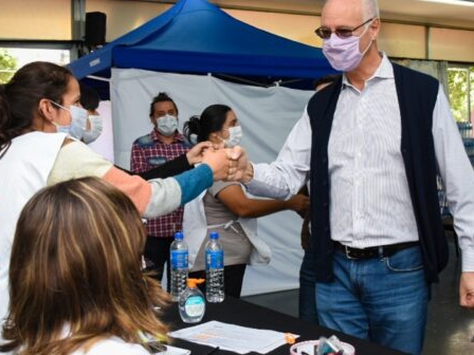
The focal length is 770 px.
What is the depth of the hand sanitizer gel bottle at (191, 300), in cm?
242.8
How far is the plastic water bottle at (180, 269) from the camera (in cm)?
294.5
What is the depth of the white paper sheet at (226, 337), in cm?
219.9
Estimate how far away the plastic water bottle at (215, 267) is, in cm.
296.7
